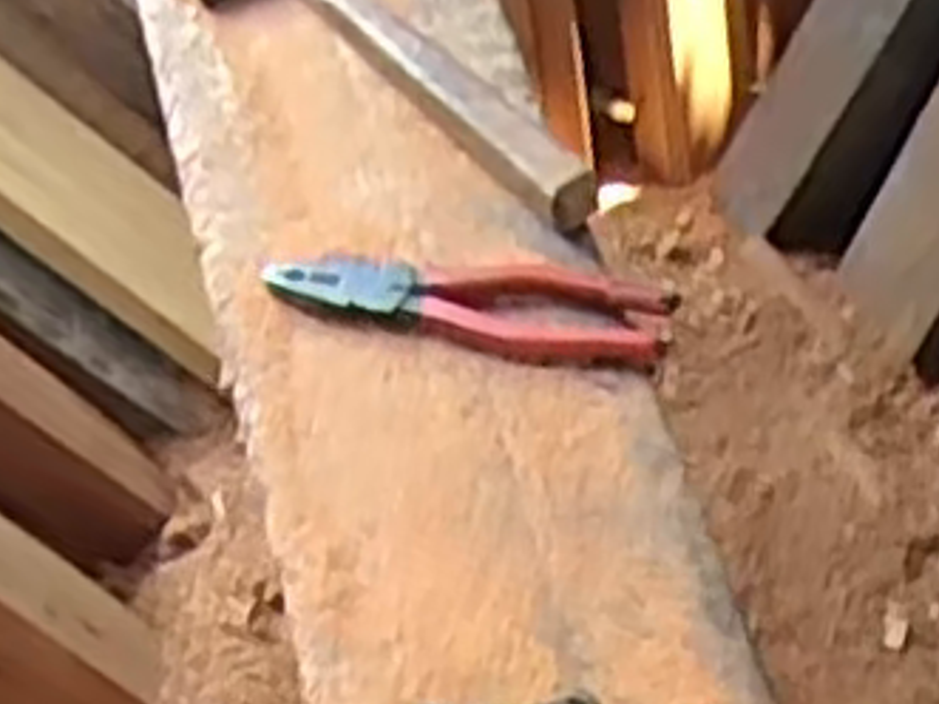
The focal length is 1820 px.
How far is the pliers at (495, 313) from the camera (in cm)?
85.8
